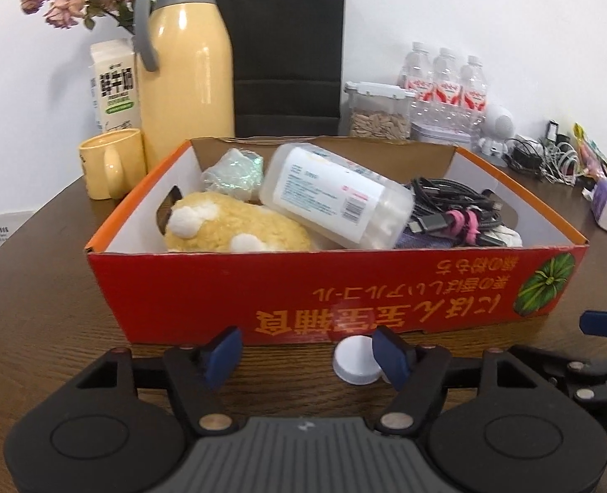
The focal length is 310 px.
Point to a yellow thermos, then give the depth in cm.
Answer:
(185, 65), 32.0 cm

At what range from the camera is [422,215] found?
200 millimetres

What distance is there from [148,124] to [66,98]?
0.454 meters

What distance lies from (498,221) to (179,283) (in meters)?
0.219

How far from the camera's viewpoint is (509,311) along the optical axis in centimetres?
18.1

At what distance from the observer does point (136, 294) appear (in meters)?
0.143

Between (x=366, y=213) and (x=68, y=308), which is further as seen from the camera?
(x=68, y=308)

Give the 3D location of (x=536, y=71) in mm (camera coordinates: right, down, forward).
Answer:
(555, -426, 494)

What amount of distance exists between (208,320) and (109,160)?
270 millimetres

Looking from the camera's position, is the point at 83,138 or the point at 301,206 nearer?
the point at 301,206

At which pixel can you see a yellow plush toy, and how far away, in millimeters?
(235,227), 168 millimeters

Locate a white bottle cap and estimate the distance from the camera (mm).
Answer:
[355, 362], 158 mm

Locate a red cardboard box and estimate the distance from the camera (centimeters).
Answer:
(268, 285), 14.5 centimeters

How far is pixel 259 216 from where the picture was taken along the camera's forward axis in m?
0.172

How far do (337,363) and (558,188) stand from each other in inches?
26.45

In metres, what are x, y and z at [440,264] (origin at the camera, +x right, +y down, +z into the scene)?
(0.069, 0.009, 0.146)

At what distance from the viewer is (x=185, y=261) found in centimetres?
13.3

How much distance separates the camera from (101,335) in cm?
17.2

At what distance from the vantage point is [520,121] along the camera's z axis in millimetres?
571

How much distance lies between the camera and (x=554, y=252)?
152mm

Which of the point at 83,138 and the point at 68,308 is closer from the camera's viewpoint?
the point at 68,308

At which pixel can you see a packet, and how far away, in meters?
[235,173], 0.282 meters
